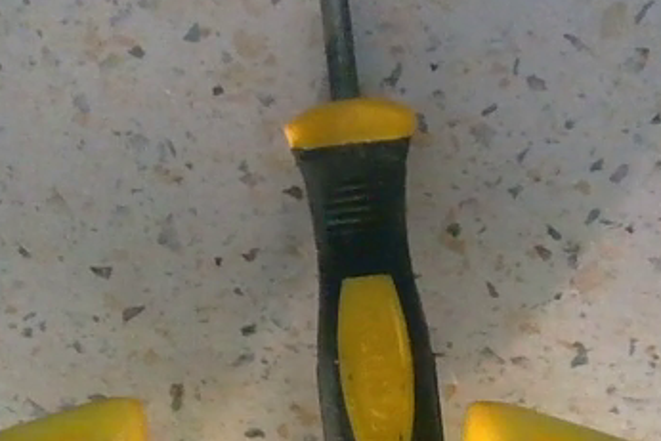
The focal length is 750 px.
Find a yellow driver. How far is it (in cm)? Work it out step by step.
Location: (373, 342)
Edges: (290, 142), (412, 132)
Size in pixels = √((412 − 290)² + (142 − 132)²) = 122 px
Actual size ≈ 1.6 cm
Depth = focal length × actual size / size in pixels = 750 × 1.6 / 122 = 9.8 cm
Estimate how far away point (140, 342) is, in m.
0.110
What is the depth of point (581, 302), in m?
0.105
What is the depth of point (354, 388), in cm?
9.1
